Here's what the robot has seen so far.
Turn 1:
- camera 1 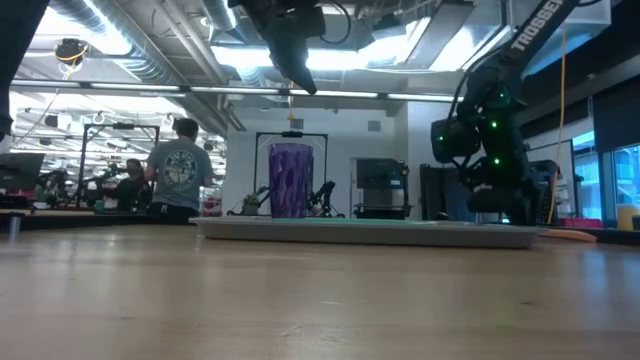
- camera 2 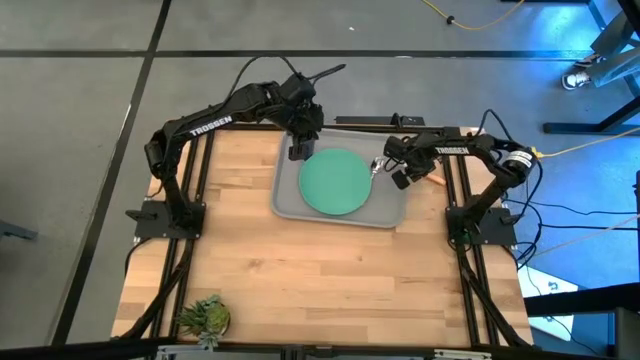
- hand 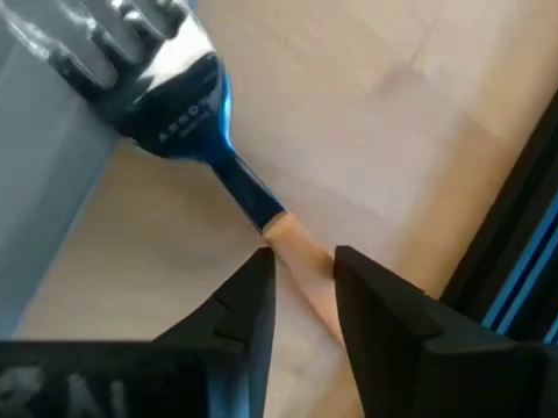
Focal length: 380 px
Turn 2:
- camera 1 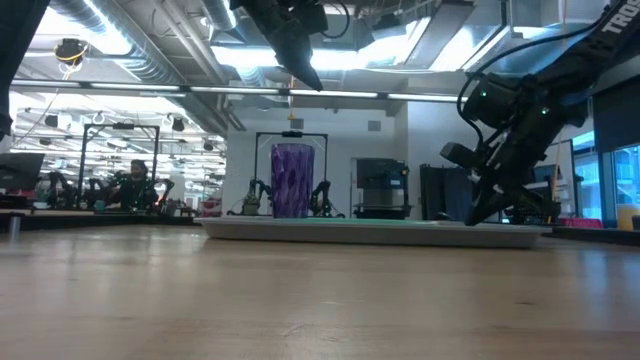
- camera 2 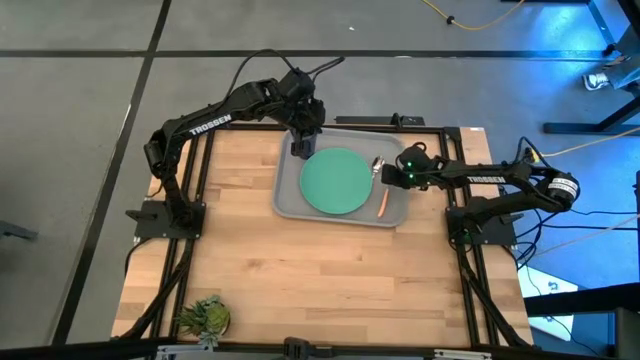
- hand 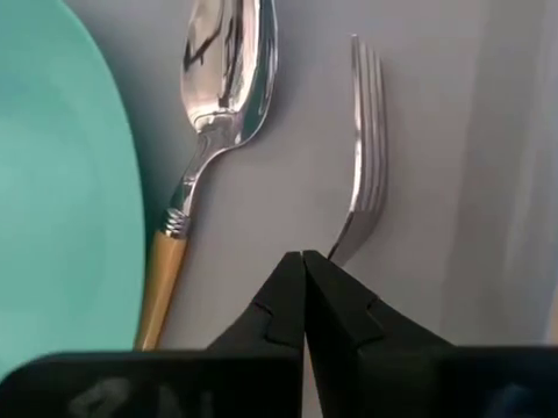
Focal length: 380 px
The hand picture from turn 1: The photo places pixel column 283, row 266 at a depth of 120 mm.
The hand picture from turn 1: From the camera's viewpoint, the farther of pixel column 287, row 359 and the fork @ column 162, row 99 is pixel column 287, row 359.
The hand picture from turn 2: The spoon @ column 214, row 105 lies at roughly 133 mm from the camera.
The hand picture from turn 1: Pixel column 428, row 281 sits 158 mm from the camera.
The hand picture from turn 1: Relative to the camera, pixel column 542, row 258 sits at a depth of 165 mm.
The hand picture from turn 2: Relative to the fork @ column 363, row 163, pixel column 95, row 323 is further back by 59 mm.
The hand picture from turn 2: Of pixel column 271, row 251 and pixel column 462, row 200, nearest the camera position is pixel column 462, row 200.
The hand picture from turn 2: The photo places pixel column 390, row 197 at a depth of 119 mm.
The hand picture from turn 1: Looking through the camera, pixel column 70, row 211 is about 87 mm away.
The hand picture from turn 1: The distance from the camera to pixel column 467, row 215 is 156 mm.
